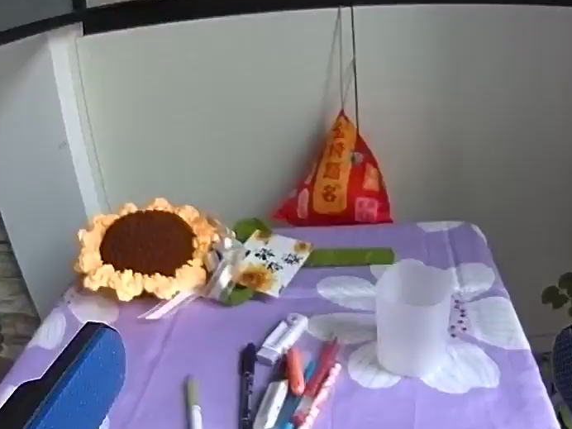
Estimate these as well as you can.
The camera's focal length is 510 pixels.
If the arm was aimed at the frosted translucent plastic cup at [424, 315] but stopped at the crocheted sunflower at [153, 248], on which side of its target did it miss, right or left?
left

Would turning the camera to the left make the crocheted sunflower at [153, 248] drift toward the edge of the frame?
no

If this image were projected onto a thin screen and watched from in front of the screen, would the small card at [268, 263] appear to the left or right of the frosted translucent plastic cup at [424, 315]?
left

